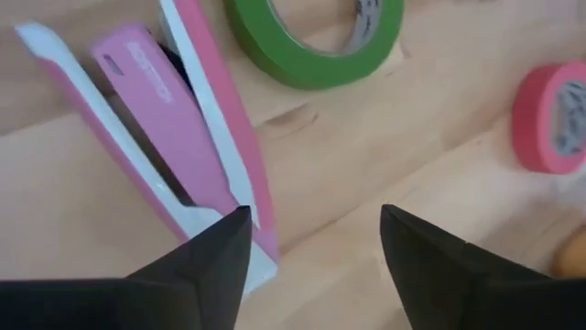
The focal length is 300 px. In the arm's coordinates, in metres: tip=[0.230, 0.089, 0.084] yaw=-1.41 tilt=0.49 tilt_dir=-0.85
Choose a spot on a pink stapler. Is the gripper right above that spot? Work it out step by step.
Pink stapler: at (178, 138)
Where the gripper would land: (260, 187)
Error right in the picture ≈ -0.044 m
Error up in the picture ≈ 0.028 m
Picture right, in the arm's axes = (cos(yaw), sin(yaw)) = (cos(-1.41), sin(-1.41)) = (0.160, -0.987)
Picture up, in the arm's axes = (-sin(yaw), cos(yaw)) = (0.987, 0.160)
Move = error right × picture right + error up × picture up = -0.044 × (0.160, -0.987) + 0.028 × (0.987, 0.160) = (0.021, 0.048) m
New position = tip + move = (0.230, 0.089) + (0.021, 0.048) = (0.251, 0.137) m
Distance to move = √(0.021² + 0.048²) = 0.052 m
Lined up (within 0.02 m)? 0.052 ≥ 0.02, so no
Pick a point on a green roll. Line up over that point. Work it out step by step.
Green roll: at (306, 68)
Where the gripper would land: (260, 187)
Error right in the picture ≈ 0.033 m
Error up in the picture ≈ 0.072 m
Picture right, in the arm's axes = (cos(yaw), sin(yaw)) = (cos(-1.41), sin(-1.41)) = (0.160, -0.987)
Picture up, in the arm's axes = (-sin(yaw), cos(yaw)) = (0.987, 0.160)
Move = error right × picture right + error up × picture up = 0.033 × (0.160, -0.987) + 0.072 × (0.987, 0.160) = (0.076, -0.021) m
New position = tip + move = (0.230, 0.089) + (0.076, -0.021) = (0.306, 0.068) m
Distance to move = √(0.076² + (-0.021)²) = 0.079 m
Lined up already (within 0.02 m)? 0.079 ≥ 0.02, so no
